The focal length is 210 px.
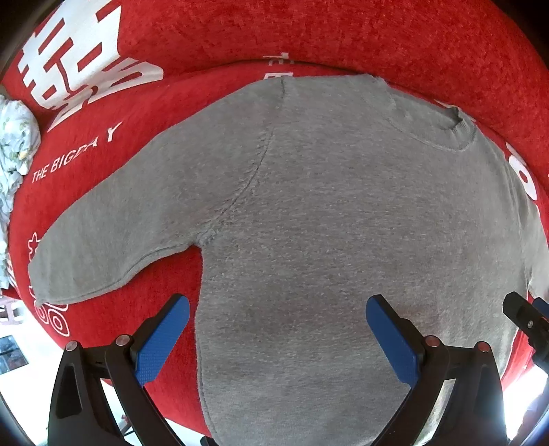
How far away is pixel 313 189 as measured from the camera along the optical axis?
0.160m

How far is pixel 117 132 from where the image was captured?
8.47 inches

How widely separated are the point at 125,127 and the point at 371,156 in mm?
310

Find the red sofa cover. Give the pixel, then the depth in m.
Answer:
(137, 113), 0.211 m

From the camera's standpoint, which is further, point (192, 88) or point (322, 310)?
point (192, 88)

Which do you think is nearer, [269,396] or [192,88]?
[269,396]

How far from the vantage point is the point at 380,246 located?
14.9 cm

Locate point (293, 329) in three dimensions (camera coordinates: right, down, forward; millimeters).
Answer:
(14, 72, 147)

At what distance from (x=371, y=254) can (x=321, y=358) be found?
90 millimetres

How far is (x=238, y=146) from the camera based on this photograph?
0.557 feet

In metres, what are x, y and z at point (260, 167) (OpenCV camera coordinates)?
(-0.012, -0.052, 0.165)

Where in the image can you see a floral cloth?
(13, 151)

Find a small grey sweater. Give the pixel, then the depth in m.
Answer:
[326, 212], 0.156 m

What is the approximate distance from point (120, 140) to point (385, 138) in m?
0.325

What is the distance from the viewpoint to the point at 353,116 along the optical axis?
17.3 centimetres

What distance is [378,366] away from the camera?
135 millimetres

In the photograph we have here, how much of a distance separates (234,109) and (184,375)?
269 millimetres

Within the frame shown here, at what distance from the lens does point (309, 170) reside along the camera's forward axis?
163 mm

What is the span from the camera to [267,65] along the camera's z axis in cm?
20.2
